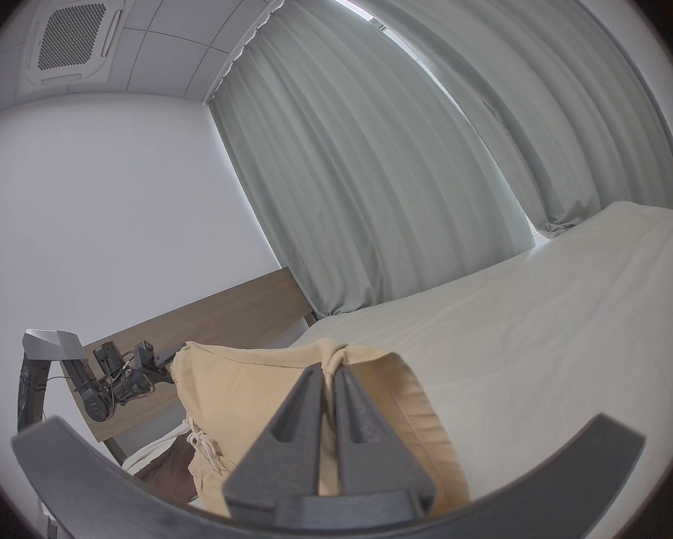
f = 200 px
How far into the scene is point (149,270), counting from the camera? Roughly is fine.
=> around 33 inches
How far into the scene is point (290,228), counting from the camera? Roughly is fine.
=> around 54 inches
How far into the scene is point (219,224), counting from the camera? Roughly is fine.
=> around 50 inches
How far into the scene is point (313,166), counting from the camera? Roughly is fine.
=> around 44 inches
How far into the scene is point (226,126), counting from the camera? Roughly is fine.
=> around 55 inches
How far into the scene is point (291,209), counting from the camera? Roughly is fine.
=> around 53 inches
